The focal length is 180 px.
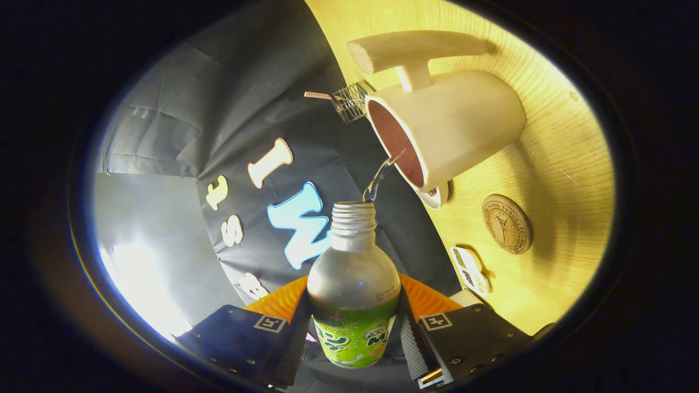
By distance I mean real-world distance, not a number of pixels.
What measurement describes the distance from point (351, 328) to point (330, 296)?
0.033 m

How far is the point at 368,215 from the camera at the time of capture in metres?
0.105

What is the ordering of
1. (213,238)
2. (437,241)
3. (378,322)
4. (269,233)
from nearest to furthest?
(378,322), (437,241), (269,233), (213,238)

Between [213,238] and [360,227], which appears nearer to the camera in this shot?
[360,227]

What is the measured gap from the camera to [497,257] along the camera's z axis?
0.191m

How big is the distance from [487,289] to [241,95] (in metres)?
1.202

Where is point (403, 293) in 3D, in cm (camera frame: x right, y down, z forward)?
(3.3, 7.1, 10.5)

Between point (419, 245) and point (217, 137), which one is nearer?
point (419, 245)

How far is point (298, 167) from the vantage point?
707 millimetres

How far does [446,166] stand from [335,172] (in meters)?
0.613

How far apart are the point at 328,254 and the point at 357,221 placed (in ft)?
0.103

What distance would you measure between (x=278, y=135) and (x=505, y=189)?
0.864m

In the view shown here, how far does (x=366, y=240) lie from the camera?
0.104m

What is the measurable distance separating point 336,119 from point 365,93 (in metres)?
0.370

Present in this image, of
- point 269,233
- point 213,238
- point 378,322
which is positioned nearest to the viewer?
point 378,322

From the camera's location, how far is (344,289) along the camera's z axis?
9.1cm

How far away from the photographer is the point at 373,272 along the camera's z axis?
0.319 ft

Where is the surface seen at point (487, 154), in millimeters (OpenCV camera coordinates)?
(75, -32, 77)

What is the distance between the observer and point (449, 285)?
56.9 cm

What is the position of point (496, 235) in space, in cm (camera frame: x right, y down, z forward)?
(18.4, 4.8, 17.9)

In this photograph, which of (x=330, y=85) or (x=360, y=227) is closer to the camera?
(x=360, y=227)

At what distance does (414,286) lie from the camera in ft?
0.361

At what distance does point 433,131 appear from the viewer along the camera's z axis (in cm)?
7.0
